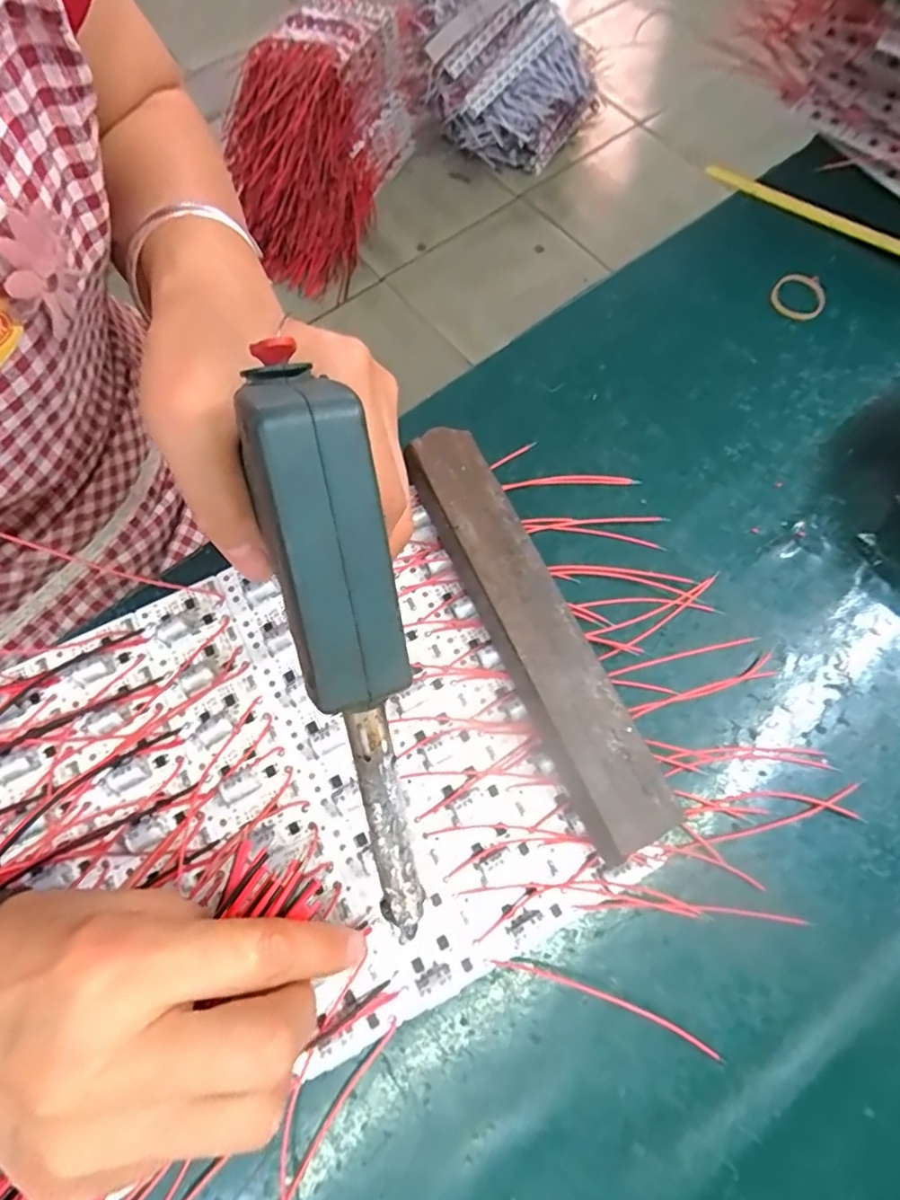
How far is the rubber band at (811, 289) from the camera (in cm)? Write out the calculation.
Edge pixels: (768, 297), (826, 297)
Physical span ≈ 3.2 cm
Span in the image = 826 - 768 = 58 px
Focal length ≈ 600 px
Distance from the camera = focal length · physical span / span in the image = 600 · 3.2 / 58 = 33.1 cm
